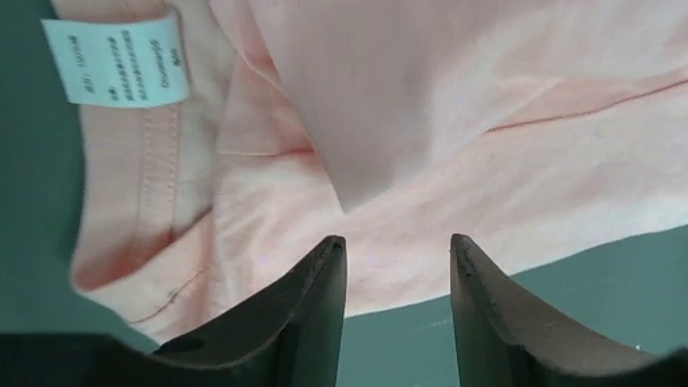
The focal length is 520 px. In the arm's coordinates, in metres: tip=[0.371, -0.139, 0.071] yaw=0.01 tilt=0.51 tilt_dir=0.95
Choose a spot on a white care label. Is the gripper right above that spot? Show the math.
White care label: pixel (116, 60)
Going straight down, the gripper lands at: (370, 202)
Gap right in the image ≈ -0.067 m
Gap up in the image ≈ 0.051 m
Image right, in the arm's axes = (cos(yaw), sin(yaw)) = (cos(0.01), sin(0.01)) = (1.000, 0.010)
Image up, in the arm's axes = (-sin(yaw), cos(yaw)) = (-0.010, 1.000)
Move = gap right × image right + gap up × image up = -0.067 × (1.000, 0.010) + 0.051 × (-0.010, 1.000) = (-0.068, 0.050) m
Goal = tip + move = (0.371, -0.139) + (-0.068, 0.050) = (0.303, -0.089) m
Length of the move = √((-0.068)² + 0.050²) = 0.084 m
Lined up (within 0.02 m)? 0.084 ≥ 0.02, so no
